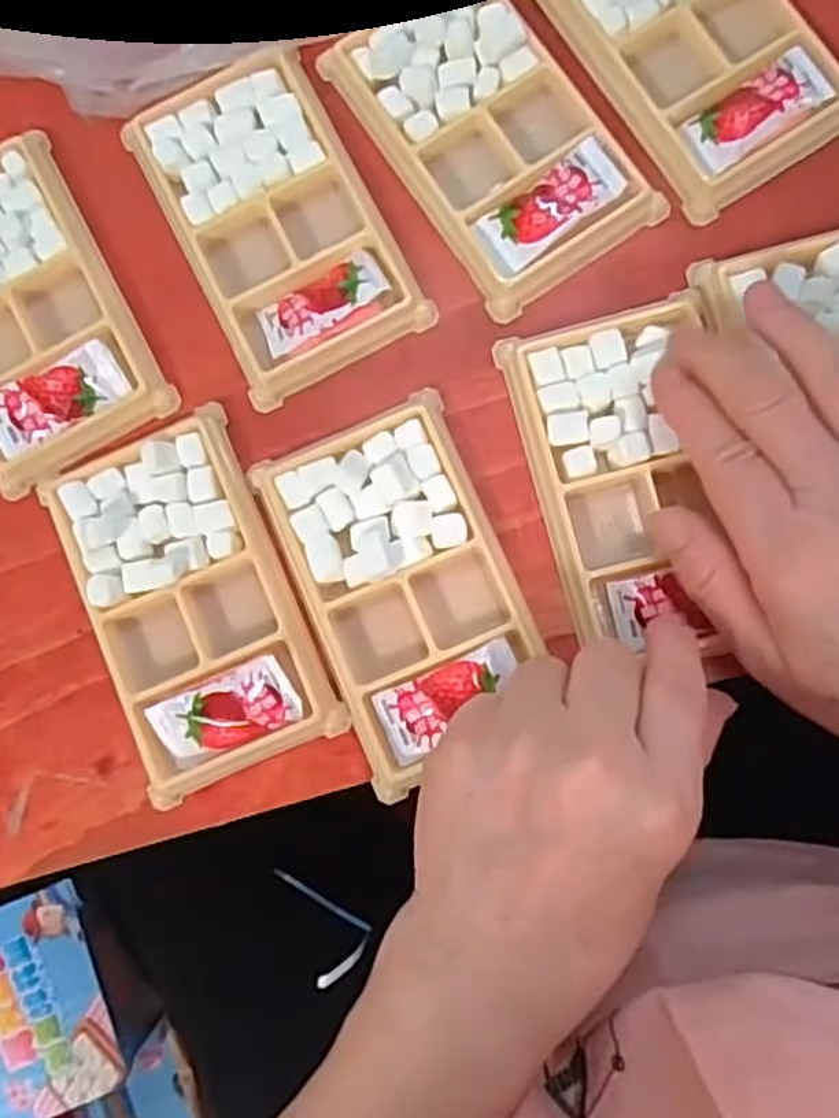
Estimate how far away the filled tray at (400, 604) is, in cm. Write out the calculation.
Edge pixels: (260, 463), (401, 800)
Physical size: about 13.8 cm
Apparent size = sqrt((401 - 260)^2 + (800 - 463)^2) = 365 px
Focal length: about 860 px
Distance = focal length * physical size / apparent size = 860 * 13.8 / 365 = 32.5 cm
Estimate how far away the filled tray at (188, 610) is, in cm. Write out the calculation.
Edge pixels: (124, 447), (255, 764)
Physical size: about 13.2 cm
Apparent size = sqrt((255 - 124)^2 + (764 - 447)^2) = 343 px
Distance = focal length * physical size / apparent size = 860 * 13.2 / 343 = 33.1 cm
